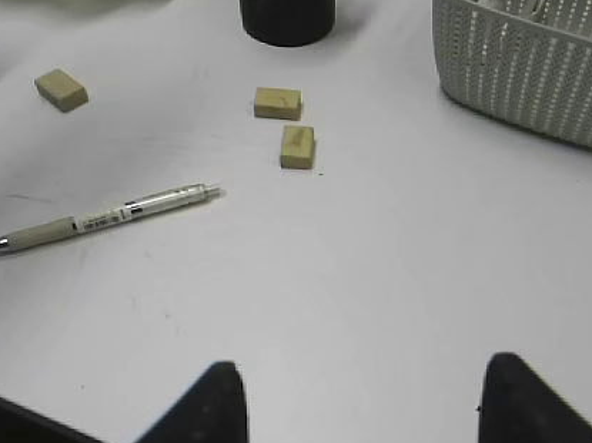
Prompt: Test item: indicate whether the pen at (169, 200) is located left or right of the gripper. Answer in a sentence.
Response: The answer is left.

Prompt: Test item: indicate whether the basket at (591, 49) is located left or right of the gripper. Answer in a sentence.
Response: The answer is right.

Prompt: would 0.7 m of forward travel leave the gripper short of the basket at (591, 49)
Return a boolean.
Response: false

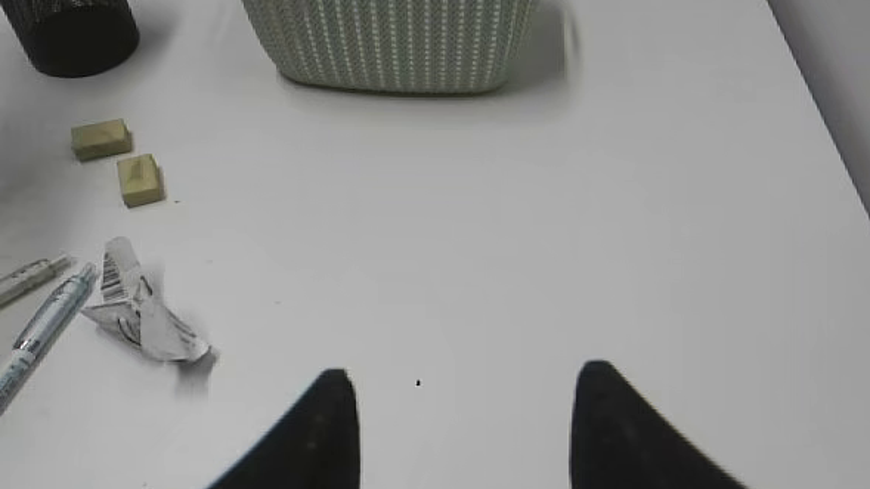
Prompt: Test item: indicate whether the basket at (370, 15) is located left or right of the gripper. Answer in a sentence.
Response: The answer is left.

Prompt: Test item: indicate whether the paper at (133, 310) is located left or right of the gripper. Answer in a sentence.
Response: The answer is left.

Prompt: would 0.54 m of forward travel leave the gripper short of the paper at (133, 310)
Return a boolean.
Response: false

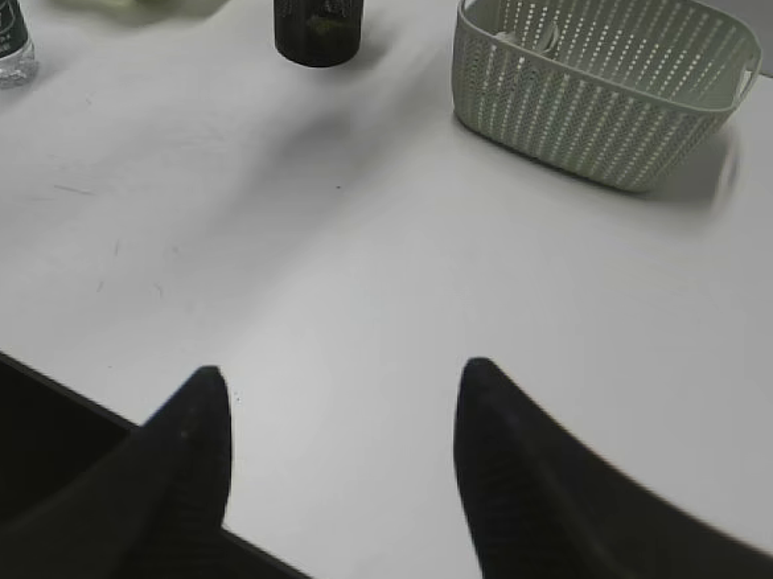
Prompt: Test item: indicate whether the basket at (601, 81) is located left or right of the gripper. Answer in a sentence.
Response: The answer is right.

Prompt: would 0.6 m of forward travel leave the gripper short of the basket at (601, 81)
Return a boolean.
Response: false

